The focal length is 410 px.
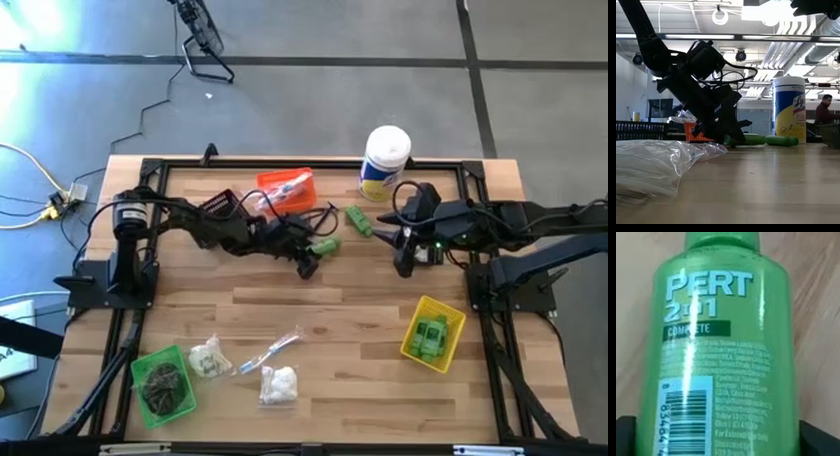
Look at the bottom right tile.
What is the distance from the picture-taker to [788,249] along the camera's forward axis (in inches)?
5.75

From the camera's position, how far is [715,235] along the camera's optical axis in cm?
11.1

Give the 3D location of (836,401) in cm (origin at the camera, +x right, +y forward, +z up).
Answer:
(3.2, 12.8, -1.8)

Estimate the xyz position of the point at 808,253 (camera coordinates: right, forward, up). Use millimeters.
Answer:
(27, 149, 31)

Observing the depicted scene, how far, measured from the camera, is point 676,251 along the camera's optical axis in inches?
4.99

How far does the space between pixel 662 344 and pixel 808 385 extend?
5.2 cm

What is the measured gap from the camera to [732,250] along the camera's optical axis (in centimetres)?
10.4

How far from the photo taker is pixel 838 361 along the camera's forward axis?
0.134 meters

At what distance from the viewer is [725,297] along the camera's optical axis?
3.79 inches

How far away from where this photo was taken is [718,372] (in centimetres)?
8.8

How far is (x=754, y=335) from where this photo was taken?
3.69 inches

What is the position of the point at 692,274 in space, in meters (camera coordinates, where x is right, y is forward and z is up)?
(-0.009, 0.099, 0.016)

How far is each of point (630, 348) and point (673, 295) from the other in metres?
0.020

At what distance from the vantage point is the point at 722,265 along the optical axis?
101 millimetres

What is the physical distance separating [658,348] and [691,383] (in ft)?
0.044
